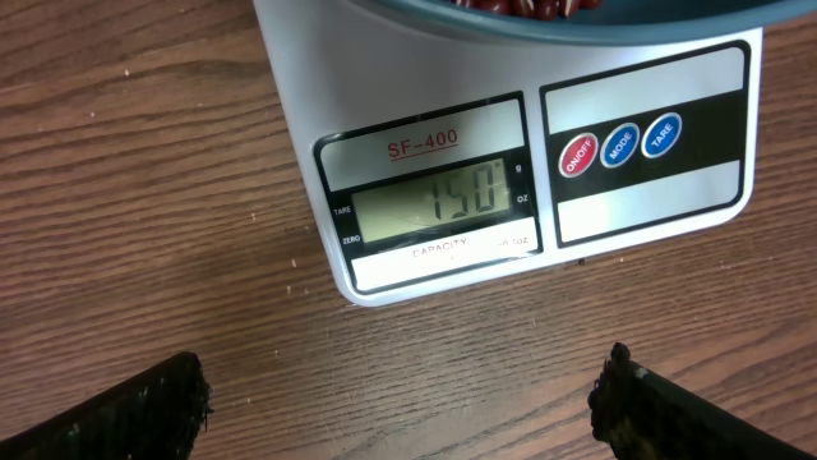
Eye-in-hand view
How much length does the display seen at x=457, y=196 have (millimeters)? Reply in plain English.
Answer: The span of the display seen at x=457, y=196 along its longest direction is 51 mm.
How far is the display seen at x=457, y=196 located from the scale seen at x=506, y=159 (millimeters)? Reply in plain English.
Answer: The straight-line distance between the display seen at x=457, y=196 and the scale seen at x=506, y=159 is 20 mm.
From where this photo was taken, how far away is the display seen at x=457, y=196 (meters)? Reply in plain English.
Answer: The display seen at x=457, y=196 is at a depth of 0.139 m.
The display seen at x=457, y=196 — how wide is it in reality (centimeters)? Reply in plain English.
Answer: The width across the display seen at x=457, y=196 works out to 1.7 cm.
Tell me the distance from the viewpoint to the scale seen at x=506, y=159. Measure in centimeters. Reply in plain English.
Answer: The scale seen at x=506, y=159 appears at a camera distance of 13.7 cm.
